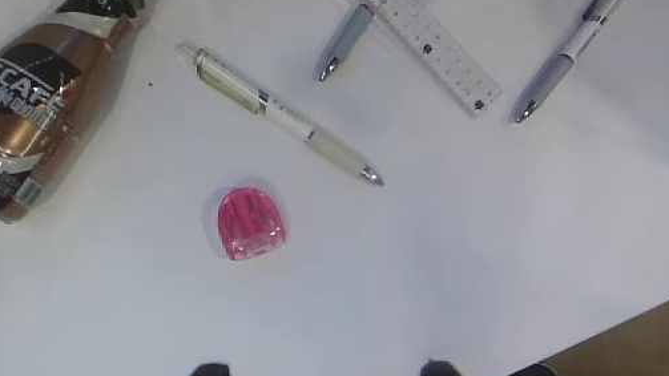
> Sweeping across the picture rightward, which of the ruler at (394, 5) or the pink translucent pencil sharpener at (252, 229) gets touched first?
the pink translucent pencil sharpener
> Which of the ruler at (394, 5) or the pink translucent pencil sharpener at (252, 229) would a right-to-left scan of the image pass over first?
the ruler
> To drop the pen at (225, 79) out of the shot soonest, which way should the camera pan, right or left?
right
